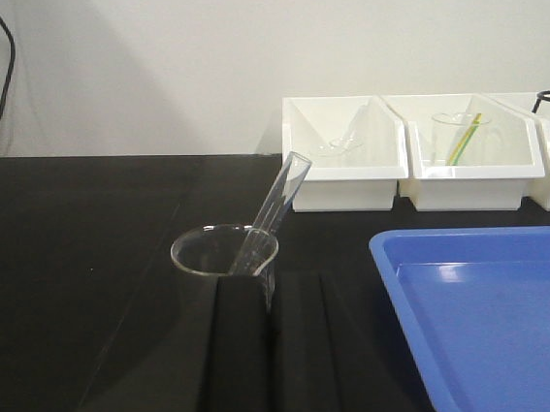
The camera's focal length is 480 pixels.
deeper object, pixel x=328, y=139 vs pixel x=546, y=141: pixel x=328, y=139
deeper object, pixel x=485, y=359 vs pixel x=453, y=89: pixel x=453, y=89
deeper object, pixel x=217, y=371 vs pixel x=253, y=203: pixel x=253, y=203
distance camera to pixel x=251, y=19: 0.78 metres
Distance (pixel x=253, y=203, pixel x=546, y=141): 0.37 metres
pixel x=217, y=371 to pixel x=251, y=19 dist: 0.77 metres
